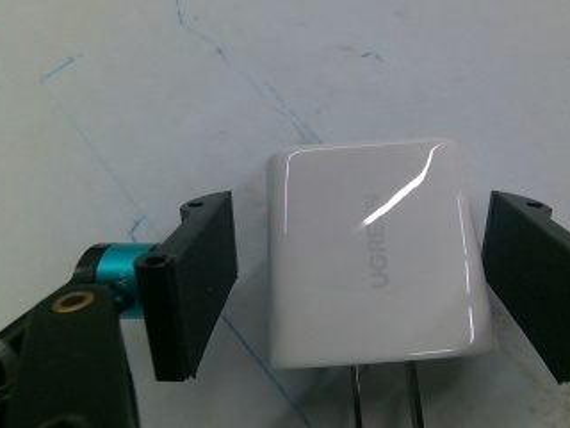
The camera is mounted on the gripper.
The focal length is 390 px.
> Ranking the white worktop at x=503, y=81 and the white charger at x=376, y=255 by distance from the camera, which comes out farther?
Comparing the white worktop at x=503, y=81 with the white charger at x=376, y=255, the object at greater depth is the white worktop.
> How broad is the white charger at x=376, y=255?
Edge to edge, the white charger at x=376, y=255 spans 4.3 centimetres.
